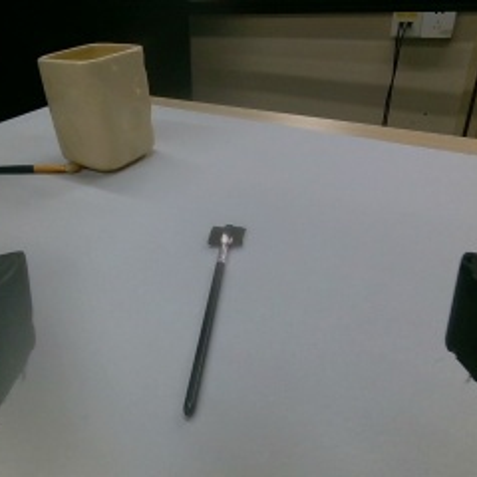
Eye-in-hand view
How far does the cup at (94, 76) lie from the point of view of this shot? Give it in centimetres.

38.7 centimetres

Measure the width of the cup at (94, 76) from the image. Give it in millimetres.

98 millimetres

